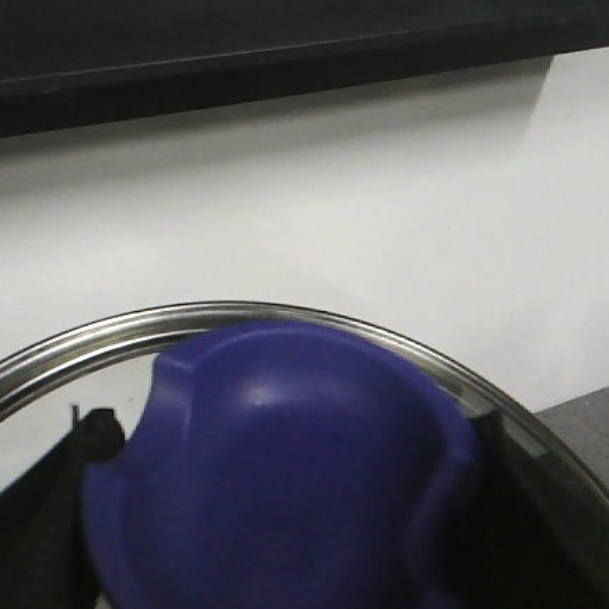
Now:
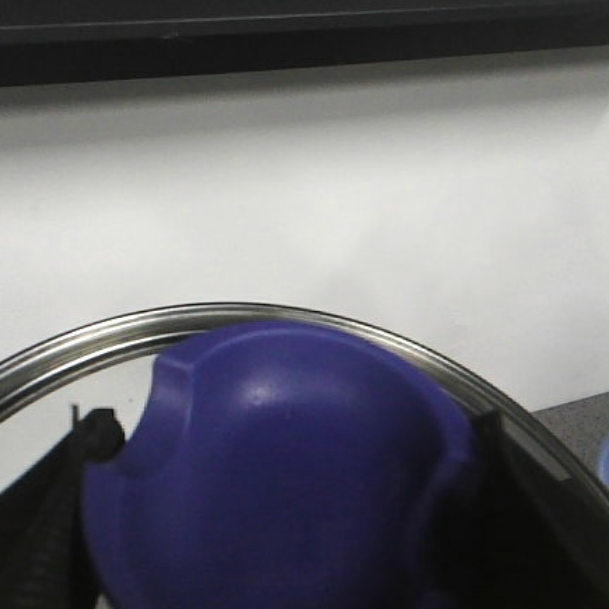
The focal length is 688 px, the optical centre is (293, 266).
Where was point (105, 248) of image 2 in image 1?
[27, 302]
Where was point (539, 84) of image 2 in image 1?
[456, 103]
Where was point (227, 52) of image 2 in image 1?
[114, 101]
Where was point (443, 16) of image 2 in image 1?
[332, 48]
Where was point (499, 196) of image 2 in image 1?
[430, 215]
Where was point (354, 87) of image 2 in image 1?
[267, 121]
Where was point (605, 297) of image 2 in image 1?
[553, 305]
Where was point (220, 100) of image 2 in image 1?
[130, 145]
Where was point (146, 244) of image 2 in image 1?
[70, 294]
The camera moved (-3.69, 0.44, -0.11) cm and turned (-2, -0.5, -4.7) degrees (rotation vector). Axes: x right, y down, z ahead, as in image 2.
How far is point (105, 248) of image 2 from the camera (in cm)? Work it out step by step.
Same point in image 1: (27, 302)
Lens distortion: small
Corrected for the turn = (27, 302) rotated by (2, 0.5, 4.7) degrees = (33, 256)
Parallax in x = 33 - 105 = -72 px
Pixels from centre = 33 - 293 = -260 px
Depth = (focal length × move right - pixels from centre × move ahead) / parallax = (688 × (-3.69) - (-260) × (-0.11)) / (-72) = (-2538.72 - 28.6) / (-72) = -2567.32 / (-72) = 35.7 cm
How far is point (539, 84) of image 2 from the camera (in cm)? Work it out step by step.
Same point in image 1: (456, 103)
Lens distortion: small
Corrected for the turn = (456, 103) rotated by (2, 0.5, 4.7) degrees = (478, 91)
Parallax in x = 478 - 539 = -61 px
Pixels from centre = 478 - 293 = 185 px
Depth = (focal length × move right - pixels from centre × move ahead) / parallax = (688 × (-3.69) - 185 × (-0.11)) / (-61) = (-2538.72 - (-20.35)) / (-61) = -2518.37 / (-61) = 41.3 cm
